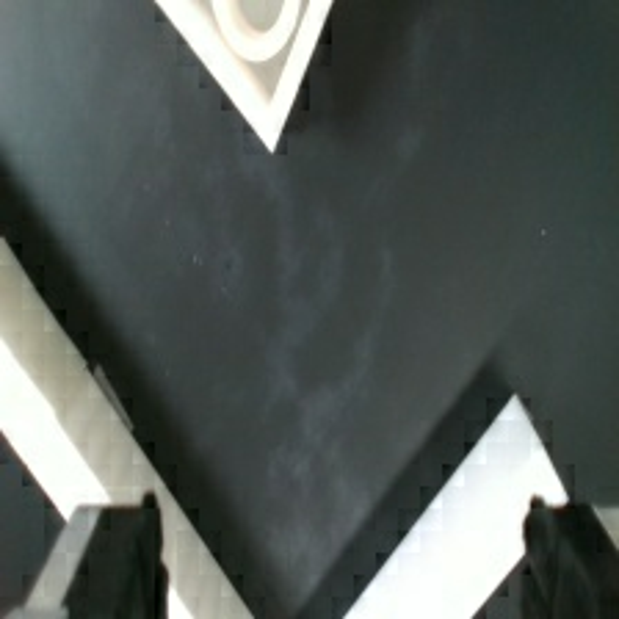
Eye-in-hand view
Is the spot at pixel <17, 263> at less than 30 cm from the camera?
yes
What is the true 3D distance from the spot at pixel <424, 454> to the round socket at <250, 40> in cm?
14.0
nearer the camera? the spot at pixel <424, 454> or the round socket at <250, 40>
round socket at <250, 40>
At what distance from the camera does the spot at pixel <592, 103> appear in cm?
19.0
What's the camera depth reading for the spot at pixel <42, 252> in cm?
20.4
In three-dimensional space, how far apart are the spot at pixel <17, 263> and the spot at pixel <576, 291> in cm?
26.0
